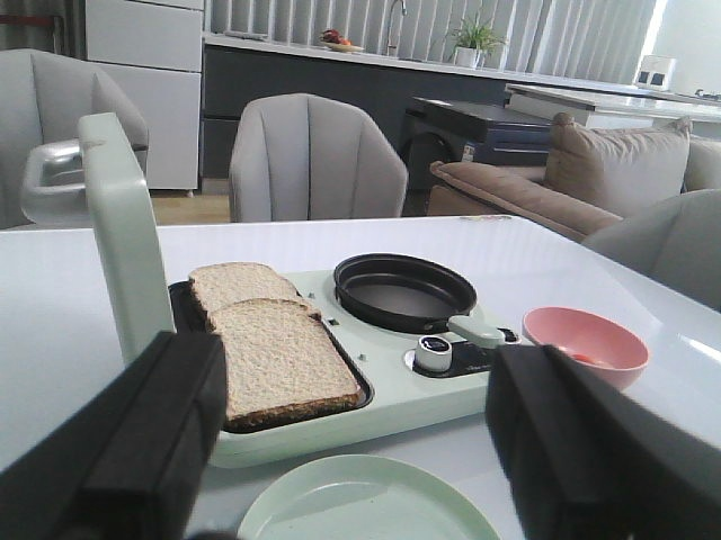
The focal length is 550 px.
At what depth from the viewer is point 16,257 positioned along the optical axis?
733 mm

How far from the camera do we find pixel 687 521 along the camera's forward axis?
0.063 meters

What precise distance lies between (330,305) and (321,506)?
225 millimetres

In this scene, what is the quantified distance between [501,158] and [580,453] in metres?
2.390

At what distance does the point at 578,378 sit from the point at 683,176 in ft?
8.651

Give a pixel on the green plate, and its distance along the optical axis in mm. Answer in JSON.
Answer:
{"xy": [361, 506], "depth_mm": 421}

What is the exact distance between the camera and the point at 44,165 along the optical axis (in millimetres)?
402

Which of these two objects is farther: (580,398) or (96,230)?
(96,230)

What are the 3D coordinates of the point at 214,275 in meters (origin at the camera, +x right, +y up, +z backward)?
(-0.158, -0.032, -0.595)

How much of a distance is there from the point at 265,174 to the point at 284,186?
2.93 inches

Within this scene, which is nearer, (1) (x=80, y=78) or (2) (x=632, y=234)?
(2) (x=632, y=234)

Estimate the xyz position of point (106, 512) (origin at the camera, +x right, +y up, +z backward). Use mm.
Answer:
(-32, -33, -70)

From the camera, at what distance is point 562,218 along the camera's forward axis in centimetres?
165.9

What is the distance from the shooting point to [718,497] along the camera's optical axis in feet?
0.203

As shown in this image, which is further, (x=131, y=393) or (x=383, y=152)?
(x=383, y=152)

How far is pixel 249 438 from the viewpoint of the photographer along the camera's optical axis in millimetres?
401

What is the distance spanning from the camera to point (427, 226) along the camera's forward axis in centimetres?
109.0

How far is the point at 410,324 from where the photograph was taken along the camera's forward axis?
22.02 inches
